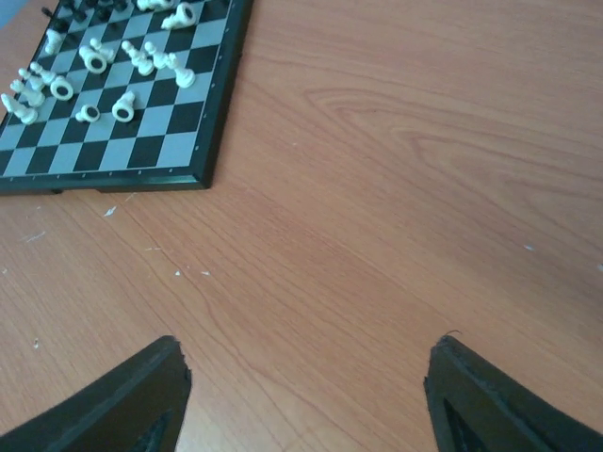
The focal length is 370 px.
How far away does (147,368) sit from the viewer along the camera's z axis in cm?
7.0

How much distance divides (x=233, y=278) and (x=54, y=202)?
22.0 cm

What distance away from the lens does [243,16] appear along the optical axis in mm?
352

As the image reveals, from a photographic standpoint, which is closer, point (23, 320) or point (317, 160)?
point (317, 160)

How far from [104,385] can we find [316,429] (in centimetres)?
17.9

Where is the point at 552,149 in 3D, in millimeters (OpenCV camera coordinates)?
(156, -47, 227)

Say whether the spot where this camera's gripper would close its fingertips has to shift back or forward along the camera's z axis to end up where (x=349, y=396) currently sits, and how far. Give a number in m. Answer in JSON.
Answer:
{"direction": "forward", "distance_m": 0.117}

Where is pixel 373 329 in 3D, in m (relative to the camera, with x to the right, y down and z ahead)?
(0.043, 0.063, 0.222)

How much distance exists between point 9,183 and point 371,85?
1.169 ft

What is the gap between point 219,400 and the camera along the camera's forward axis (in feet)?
0.77

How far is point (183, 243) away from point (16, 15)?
50.8cm

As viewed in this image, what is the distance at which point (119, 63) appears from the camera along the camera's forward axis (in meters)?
0.38

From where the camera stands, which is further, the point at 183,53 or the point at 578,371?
the point at 183,53

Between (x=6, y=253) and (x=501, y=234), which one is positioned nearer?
(x=501, y=234)

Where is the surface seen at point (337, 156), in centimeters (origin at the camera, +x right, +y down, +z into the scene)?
(2.7, -5.1, 27.4)

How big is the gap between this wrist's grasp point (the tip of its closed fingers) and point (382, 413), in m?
0.14

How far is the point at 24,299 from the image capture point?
32.1 centimetres

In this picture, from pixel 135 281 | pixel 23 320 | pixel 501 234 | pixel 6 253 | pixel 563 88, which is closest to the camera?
pixel 501 234

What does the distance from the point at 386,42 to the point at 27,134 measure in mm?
368

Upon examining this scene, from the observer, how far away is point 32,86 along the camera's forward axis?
40.3cm

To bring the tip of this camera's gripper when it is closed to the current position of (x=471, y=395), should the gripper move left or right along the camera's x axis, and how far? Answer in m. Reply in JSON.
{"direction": "right", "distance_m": 0.030}

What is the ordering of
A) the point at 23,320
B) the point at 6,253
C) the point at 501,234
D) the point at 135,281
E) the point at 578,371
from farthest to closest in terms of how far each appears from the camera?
the point at 6,253 → the point at 23,320 → the point at 135,281 → the point at 501,234 → the point at 578,371

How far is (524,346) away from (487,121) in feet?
0.47

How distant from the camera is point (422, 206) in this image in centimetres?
24.0

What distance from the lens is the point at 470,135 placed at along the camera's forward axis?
0.813 ft

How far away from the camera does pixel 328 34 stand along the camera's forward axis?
322 mm

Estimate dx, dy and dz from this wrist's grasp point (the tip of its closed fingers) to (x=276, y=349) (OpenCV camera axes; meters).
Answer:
(-0.017, 0.046, 0.141)
